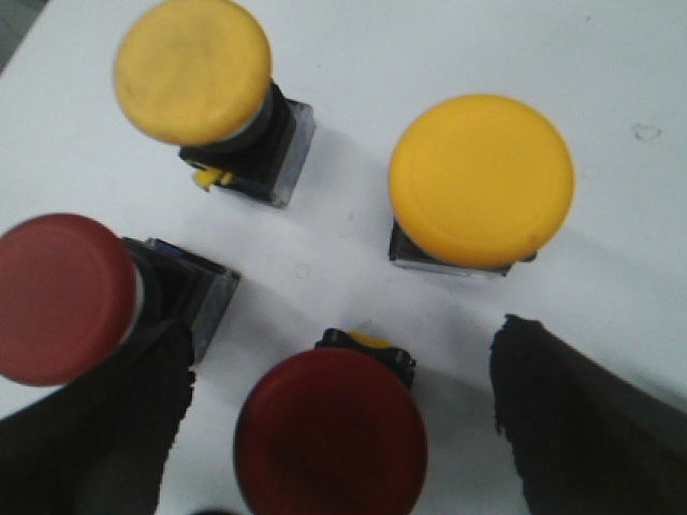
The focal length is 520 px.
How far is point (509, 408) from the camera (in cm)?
11.7
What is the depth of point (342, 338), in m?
0.15
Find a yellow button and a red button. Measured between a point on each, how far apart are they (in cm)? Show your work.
Yellow button: at (483, 177), depth ≈ 11.0 cm
Red button: at (330, 442), depth ≈ 10.4 cm
Difference across the image ≈ 6.2 cm
Depth difference = 11.0 - 10.4 = 0.6 cm
Total distance = sqrt(difference across the image^2 + depth difference^2) = sqrt(6.2^2 + 0.6^2) = 6.2 cm
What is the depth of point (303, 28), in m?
0.21
